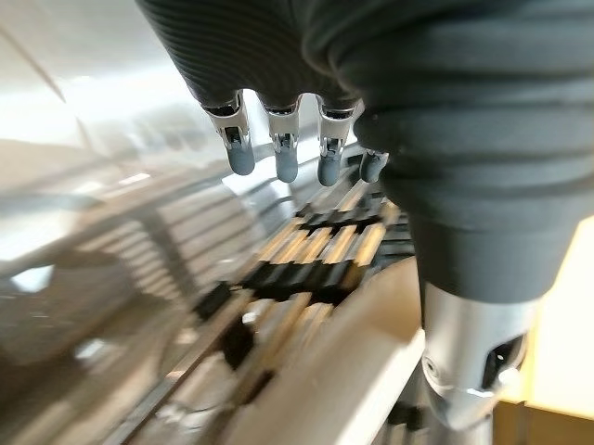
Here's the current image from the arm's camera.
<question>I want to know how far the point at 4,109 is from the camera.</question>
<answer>Its depth is about 14.5cm.</answer>
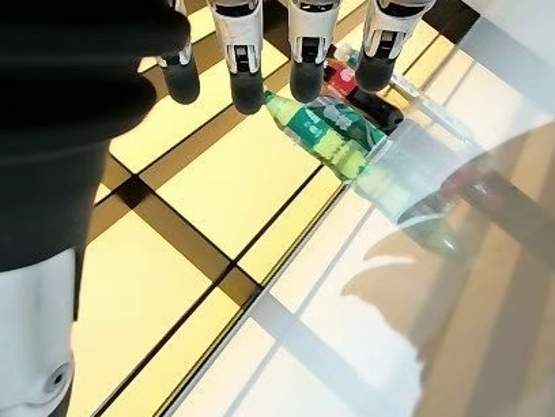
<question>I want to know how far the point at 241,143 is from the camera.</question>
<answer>Its depth is about 70.4cm.</answer>
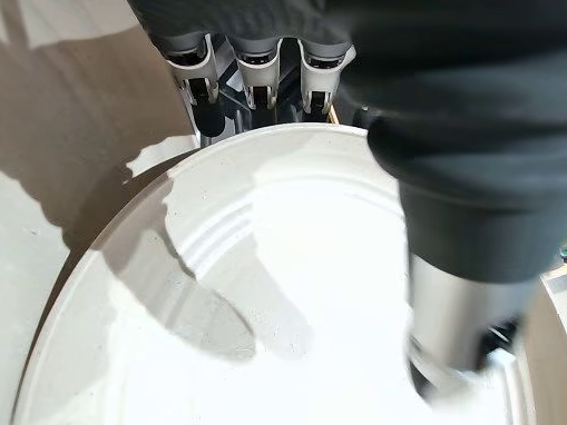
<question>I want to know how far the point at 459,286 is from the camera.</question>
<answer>Its depth is about 6.5cm.</answer>
